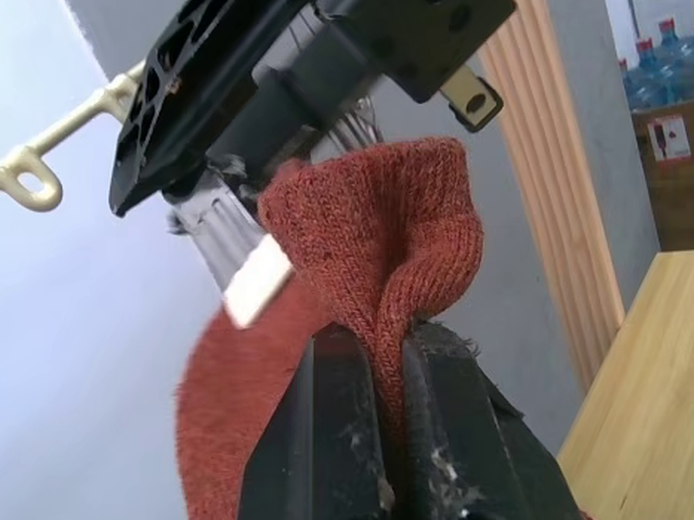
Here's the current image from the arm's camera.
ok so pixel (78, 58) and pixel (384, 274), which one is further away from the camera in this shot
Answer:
Pixel (78, 58)
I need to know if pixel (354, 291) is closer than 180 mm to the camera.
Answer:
Yes
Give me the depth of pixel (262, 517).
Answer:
Roughly 60 mm
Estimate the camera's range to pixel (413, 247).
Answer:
Roughly 96 mm
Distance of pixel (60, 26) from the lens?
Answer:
Roughly 812 mm
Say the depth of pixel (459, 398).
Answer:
Roughly 69 mm
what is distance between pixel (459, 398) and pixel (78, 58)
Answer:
Roughly 909 mm
